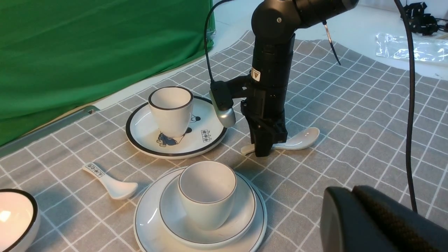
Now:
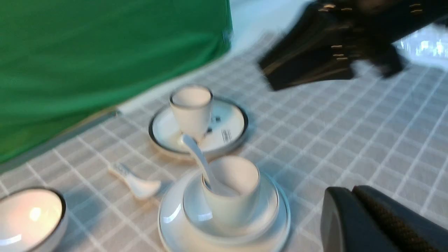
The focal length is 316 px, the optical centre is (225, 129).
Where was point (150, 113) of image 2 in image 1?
[128, 111]
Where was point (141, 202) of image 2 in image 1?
[117, 203]
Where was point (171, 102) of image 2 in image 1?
[150, 102]
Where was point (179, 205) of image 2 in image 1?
[155, 208]
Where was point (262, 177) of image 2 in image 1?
[239, 181]
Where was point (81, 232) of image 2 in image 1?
[54, 234]
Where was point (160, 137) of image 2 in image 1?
[138, 137]
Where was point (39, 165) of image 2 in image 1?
[10, 163]
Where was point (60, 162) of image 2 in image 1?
[32, 161]
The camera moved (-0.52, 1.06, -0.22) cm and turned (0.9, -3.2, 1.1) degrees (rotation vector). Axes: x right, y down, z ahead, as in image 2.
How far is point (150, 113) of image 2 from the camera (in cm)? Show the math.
In image 1: (128, 111)
Lens distortion: small
Corrected for the turn = (128, 111) rotated by (-0.9, 3.2, -1.1) degrees = (147, 118)
Shift in y = 118 - 113 = 5 px, too small to triangulate
Depth by eye: about 67.3 cm
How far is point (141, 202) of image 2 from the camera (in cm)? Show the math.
In image 1: (117, 203)
Lens distortion: small
Corrected for the turn = (117, 203) rotated by (-0.9, 3.2, -1.1) degrees = (137, 209)
Shift in y = 209 - 202 = 7 px, too small to triangulate
Depth by eye: about 47.9 cm
